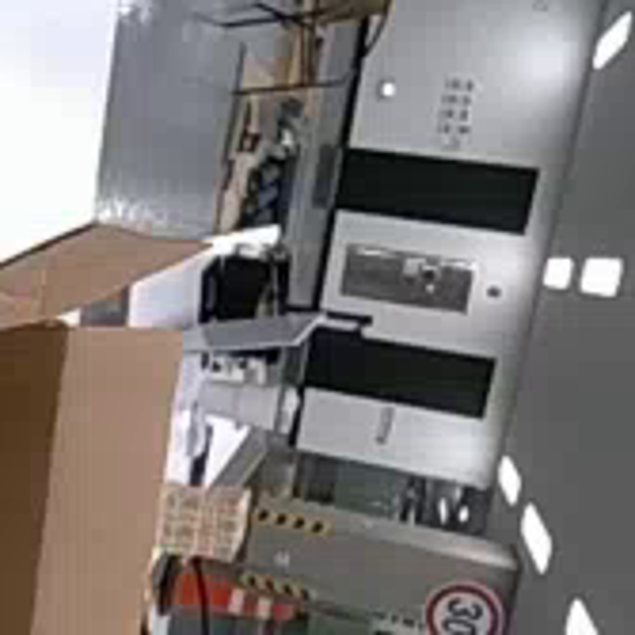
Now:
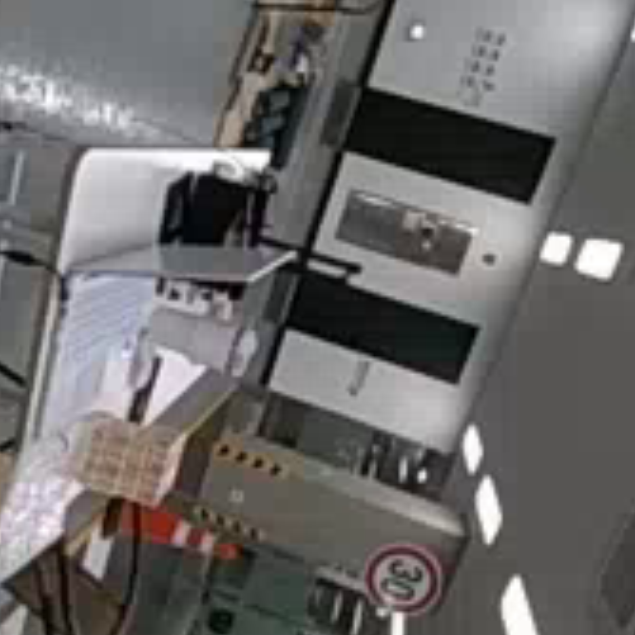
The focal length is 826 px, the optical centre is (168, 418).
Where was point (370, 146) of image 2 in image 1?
[360, 202]
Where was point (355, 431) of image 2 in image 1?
[390, 479]
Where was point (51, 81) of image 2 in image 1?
hidden
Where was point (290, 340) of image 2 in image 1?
[312, 398]
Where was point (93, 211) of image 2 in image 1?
[143, 303]
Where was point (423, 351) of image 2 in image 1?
[444, 391]
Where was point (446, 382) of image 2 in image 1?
[472, 418]
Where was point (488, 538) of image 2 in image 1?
[541, 565]
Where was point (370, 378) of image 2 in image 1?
[396, 424]
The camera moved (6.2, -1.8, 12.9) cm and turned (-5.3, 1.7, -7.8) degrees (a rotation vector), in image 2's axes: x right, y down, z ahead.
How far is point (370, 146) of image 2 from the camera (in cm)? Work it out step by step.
Match in image 1: (360, 202)
Lens distortion: small
With the camera's turn undone = (360, 202) rotated by (5.3, -1.7, 7.8) degrees = (373, 148)
Shift in x = 373 − 370 = 3 px, too small to triangulate
Depth by eye ≈ 1012.9 cm
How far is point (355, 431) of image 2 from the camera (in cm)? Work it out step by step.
Match in image 1: (390, 479)
Lens distortion: small
With the camera's turn undone = (390, 479) rotated by (5.3, -1.7, 7.8) degrees = (358, 430)
Shift in x = 358 − 355 = 3 px, too small to triangulate
Depth by eye ≈ 1091.3 cm
